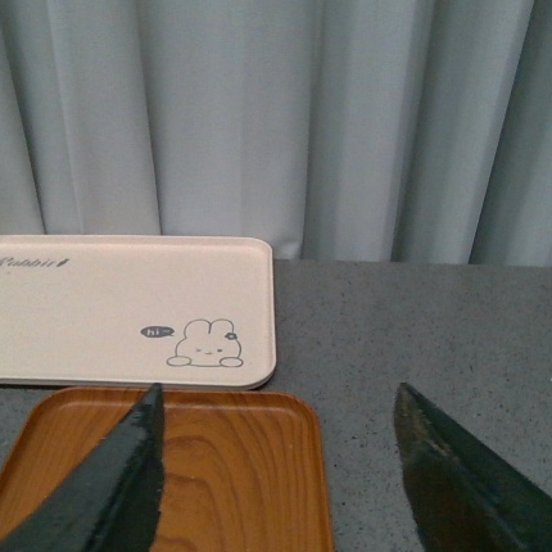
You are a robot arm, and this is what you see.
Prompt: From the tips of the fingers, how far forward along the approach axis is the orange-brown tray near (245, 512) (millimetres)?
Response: 137 millimetres

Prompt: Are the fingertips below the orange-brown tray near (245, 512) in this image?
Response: no

